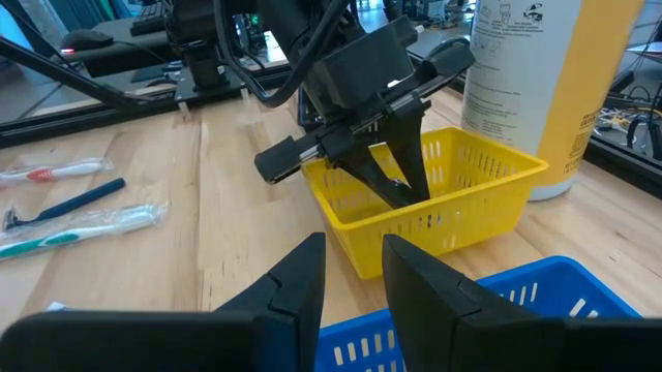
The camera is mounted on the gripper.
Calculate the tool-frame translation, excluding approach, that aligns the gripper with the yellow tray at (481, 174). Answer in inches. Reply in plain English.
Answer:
The in-plane displacement from the gripper axis to the yellow tray at (481, 174) amounts to 4.7 inches to the right and 1.3 inches down.
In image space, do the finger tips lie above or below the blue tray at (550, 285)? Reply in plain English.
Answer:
The finger tips appear above the blue tray at (550, 285) in the photo.
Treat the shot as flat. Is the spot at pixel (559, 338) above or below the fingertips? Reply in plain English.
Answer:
In the shot, the spot at pixel (559, 338) is below the fingertips.
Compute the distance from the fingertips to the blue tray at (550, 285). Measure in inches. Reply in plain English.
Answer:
The blue tray at (550, 285) sits 5.4 inches from the gripper's fingertips.
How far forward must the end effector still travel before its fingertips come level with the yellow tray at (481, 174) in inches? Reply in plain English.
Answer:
For the fingertips to be even with the yellow tray at (481, 174), the arm must advance 6.8 inches.
